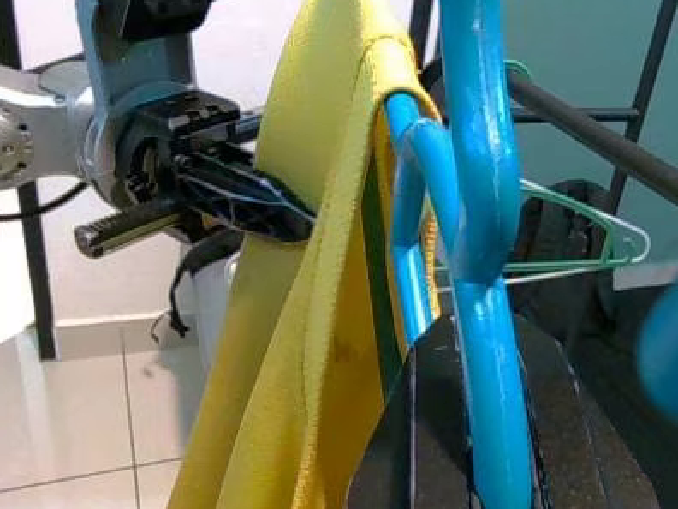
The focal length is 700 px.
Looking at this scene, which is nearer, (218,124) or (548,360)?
(548,360)

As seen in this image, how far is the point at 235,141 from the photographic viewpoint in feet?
1.014

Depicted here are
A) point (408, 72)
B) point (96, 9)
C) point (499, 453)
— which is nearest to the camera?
point (499, 453)

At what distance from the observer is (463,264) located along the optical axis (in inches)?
3.04

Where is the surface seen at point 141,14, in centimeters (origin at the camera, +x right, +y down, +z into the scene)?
(-8.1, -9.9, 29.6)

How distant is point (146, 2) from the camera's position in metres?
0.292

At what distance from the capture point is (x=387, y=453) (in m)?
0.074

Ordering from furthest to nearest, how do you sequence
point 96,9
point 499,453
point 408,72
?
point 96,9 > point 408,72 > point 499,453

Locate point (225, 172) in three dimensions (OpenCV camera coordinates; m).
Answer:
(-0.044, -0.033, 0.283)

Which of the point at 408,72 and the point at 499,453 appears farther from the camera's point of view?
the point at 408,72

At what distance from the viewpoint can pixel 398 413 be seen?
0.257 feet

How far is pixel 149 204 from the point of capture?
30.9cm

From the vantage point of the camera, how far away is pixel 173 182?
30.9 centimetres

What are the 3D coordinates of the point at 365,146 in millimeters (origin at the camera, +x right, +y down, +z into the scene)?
(5, -21, 136)

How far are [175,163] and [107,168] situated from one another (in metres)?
0.051

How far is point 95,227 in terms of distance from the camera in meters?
0.299

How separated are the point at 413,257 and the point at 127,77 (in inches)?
9.23

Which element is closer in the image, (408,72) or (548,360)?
(548,360)

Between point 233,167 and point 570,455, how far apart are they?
0.225 m

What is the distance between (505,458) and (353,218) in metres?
0.075

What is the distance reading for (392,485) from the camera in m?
0.071
